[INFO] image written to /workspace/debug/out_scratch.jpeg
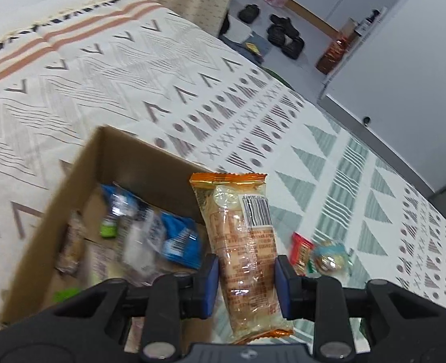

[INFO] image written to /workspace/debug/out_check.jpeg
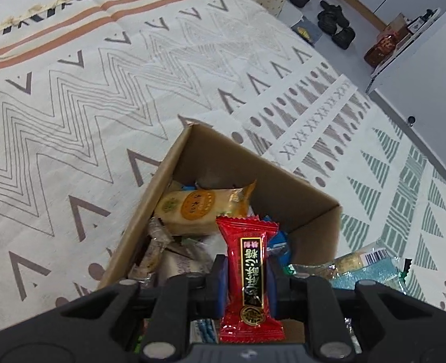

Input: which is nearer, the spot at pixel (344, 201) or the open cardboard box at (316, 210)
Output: The open cardboard box at (316, 210)
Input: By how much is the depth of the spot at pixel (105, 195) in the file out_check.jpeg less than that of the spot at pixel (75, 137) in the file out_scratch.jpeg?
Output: 7.7 centimeters
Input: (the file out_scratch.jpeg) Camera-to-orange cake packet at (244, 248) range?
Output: 14.5 centimeters
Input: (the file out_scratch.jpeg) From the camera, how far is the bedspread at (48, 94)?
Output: 38.6 centimeters
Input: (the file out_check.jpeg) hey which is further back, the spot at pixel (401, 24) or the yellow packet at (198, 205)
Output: The spot at pixel (401, 24)
